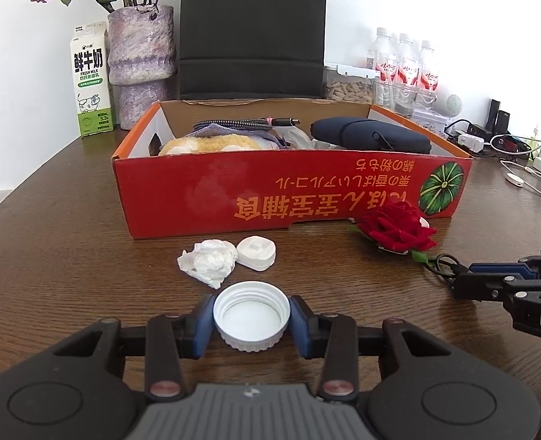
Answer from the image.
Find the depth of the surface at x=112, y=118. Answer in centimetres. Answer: Roughly 50.8 centimetres from the viewpoint.
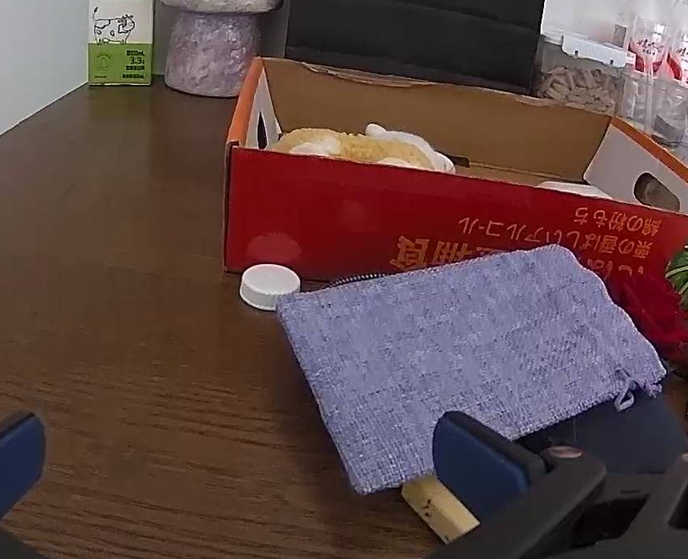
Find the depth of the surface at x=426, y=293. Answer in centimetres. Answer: Roughly 25.7 centimetres from the viewpoint.
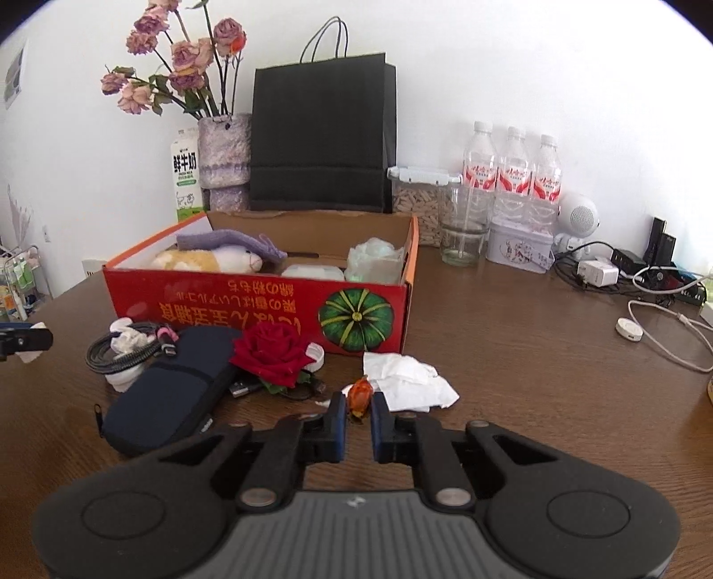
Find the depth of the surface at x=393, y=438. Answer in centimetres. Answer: Roughly 9.4 centimetres from the viewpoint.
